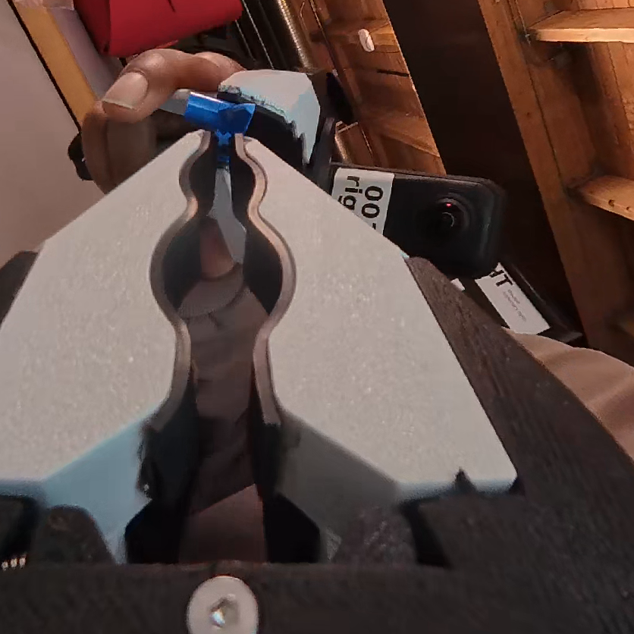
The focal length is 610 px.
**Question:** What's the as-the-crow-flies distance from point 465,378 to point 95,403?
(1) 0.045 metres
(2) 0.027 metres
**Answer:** 1

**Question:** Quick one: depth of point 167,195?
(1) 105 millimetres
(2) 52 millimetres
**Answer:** 1

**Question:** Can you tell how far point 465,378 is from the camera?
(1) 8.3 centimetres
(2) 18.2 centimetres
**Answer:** 1

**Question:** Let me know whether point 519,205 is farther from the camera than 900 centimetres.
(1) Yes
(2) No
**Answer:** 2

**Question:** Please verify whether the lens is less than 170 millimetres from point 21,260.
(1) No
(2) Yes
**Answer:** 2

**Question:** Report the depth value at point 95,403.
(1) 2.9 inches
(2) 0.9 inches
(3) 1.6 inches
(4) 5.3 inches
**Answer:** 1

